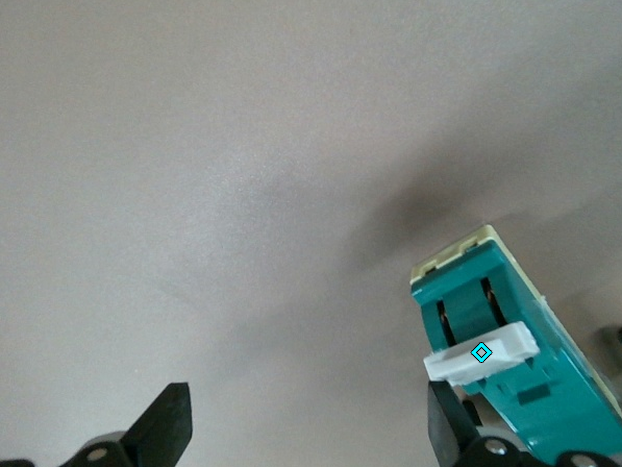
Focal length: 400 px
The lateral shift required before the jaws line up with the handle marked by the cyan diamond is 6.6 cm right.
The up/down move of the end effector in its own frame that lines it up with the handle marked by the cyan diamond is 1.9 cm up.
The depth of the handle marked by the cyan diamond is 15.2 cm.
